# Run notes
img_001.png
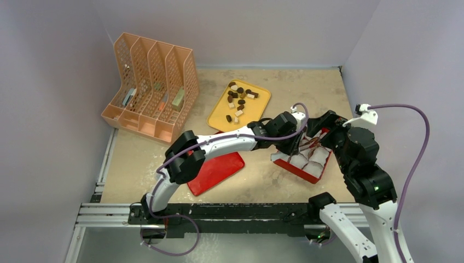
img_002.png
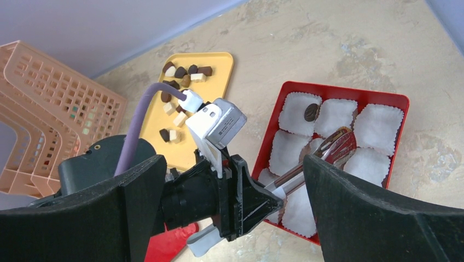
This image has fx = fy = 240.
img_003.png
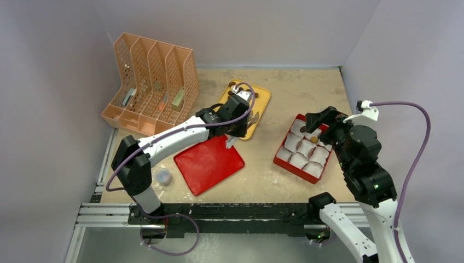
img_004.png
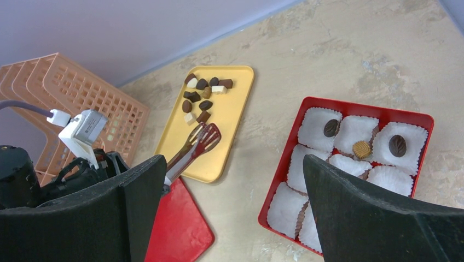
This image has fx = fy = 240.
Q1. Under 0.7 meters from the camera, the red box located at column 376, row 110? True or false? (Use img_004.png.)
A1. true

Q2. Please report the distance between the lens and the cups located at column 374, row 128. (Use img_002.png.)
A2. I'd say 0.392 meters.

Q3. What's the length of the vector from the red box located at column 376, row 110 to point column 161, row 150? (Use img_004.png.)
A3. That's roughly 0.508 meters.

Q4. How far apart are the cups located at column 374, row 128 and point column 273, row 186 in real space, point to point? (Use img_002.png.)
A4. 0.207 meters

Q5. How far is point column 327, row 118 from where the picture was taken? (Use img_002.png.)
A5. Estimated at 0.424 meters.

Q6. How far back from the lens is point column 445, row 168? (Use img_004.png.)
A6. I'd say 0.358 meters.

